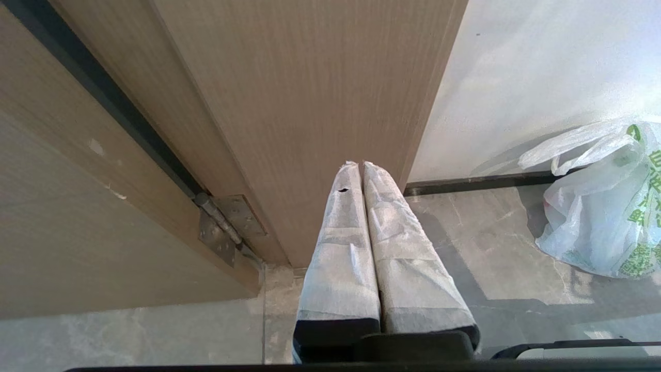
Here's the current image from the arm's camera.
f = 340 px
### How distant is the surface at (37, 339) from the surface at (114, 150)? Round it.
About 67 cm.

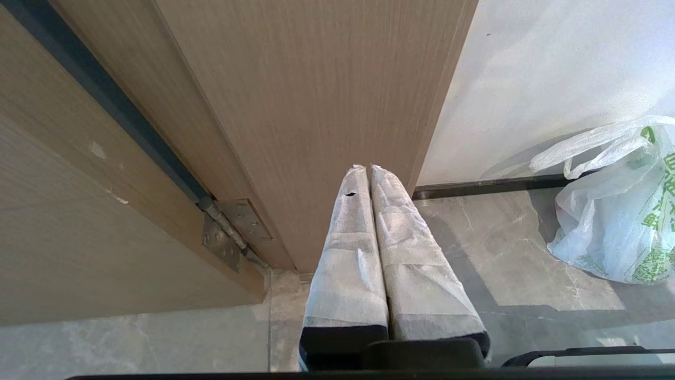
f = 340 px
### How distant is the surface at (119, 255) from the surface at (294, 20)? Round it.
About 32 cm.

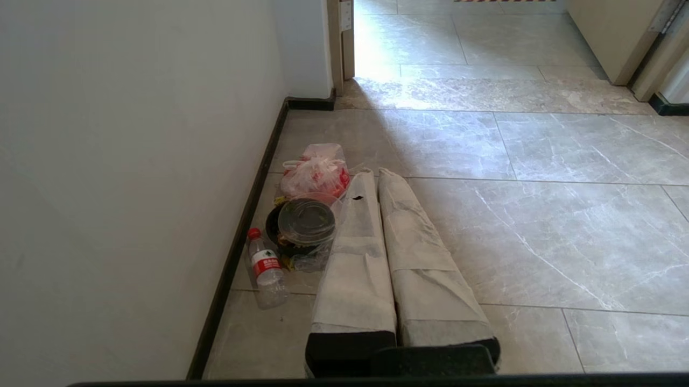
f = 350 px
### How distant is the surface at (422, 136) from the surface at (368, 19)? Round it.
About 114 cm.

